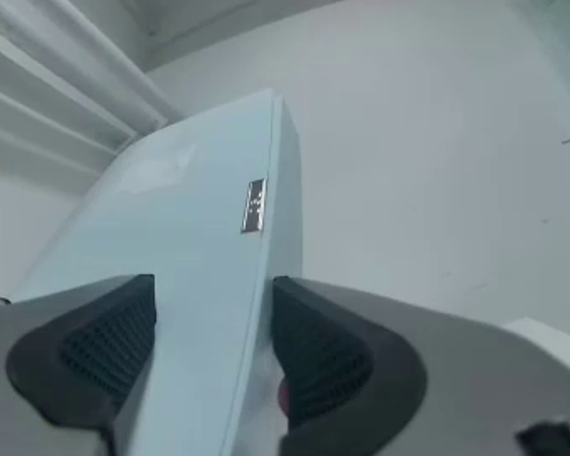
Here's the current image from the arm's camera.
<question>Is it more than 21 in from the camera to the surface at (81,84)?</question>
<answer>Yes.</answer>
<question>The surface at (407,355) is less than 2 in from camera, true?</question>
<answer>No.</answer>
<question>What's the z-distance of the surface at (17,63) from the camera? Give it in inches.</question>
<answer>Estimated at 18.7 in.</answer>
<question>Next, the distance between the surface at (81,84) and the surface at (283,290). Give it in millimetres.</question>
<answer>Estimated: 1220 mm.</answer>
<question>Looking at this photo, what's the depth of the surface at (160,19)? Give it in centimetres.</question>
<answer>The surface at (160,19) sits about 122.0 cm away.</answer>
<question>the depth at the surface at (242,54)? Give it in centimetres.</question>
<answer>99.6 cm.</answer>
